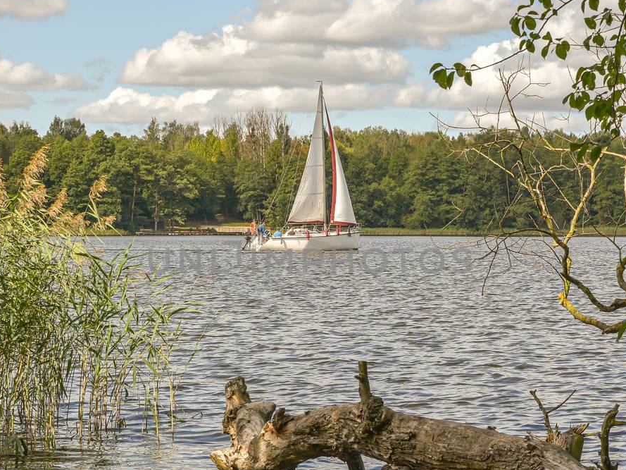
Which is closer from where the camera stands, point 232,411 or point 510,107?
point 510,107

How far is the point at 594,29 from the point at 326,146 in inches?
2608

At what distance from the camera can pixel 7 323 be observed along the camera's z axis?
33.5 feet

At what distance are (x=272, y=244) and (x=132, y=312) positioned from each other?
66.2 metres

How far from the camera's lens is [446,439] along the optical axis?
302 inches

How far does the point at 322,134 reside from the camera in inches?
2588

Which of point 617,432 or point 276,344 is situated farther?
point 276,344

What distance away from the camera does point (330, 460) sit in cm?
1130

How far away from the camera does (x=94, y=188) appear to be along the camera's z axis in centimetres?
1156

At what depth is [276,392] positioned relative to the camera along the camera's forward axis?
15.0 metres

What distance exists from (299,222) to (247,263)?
26.6 feet

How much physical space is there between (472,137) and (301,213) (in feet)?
213

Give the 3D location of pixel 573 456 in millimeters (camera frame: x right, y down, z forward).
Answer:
(2011, 1708, 7521)

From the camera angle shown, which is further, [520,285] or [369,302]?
[520,285]

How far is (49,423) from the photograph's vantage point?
36.3ft

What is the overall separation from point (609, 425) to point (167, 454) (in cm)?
562

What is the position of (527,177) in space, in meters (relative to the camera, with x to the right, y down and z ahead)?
(1.33, -0.35, 6.08)

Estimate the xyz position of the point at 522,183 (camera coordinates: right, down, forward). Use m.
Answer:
(1.26, -0.31, 5.91)

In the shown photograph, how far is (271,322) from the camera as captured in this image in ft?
87.2

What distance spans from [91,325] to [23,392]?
106 centimetres

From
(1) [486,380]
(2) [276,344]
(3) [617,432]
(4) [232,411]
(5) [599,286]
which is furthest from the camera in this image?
(5) [599,286]

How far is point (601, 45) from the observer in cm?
507

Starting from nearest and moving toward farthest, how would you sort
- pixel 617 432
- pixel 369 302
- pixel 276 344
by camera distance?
pixel 617 432 → pixel 276 344 → pixel 369 302
